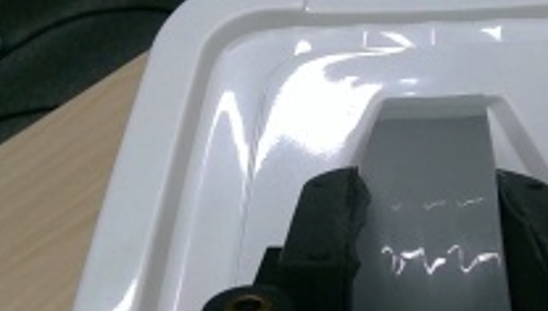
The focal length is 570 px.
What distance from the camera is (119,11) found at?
5.678 feet

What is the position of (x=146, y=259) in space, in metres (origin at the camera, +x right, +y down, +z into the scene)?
(-0.030, 0.025, 0.144)

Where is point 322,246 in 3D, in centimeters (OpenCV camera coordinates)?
(0.7, 1.3, 8.2)

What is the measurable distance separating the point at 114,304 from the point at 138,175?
4.5cm

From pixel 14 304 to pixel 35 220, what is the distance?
62 millimetres

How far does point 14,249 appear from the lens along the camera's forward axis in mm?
394

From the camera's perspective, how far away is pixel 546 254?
0.074m

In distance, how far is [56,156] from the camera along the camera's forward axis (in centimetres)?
44.1

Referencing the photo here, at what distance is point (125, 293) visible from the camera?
136 millimetres

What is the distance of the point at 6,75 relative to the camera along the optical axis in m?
1.630

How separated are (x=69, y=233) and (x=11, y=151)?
101 millimetres

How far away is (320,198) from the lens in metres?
0.095

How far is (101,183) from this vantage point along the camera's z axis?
1.362 feet

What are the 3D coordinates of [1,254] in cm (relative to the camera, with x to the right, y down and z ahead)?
(-17.0, 6.4, 39.3)

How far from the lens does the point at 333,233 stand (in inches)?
3.32

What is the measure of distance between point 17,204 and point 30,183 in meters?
0.018

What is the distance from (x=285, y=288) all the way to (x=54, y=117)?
0.428 m
